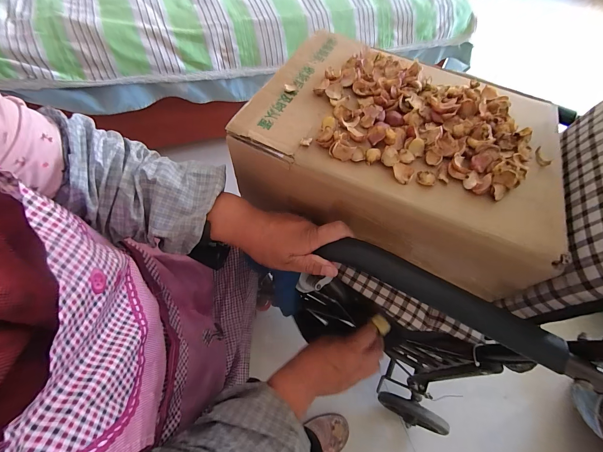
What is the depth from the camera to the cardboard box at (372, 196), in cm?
37.9
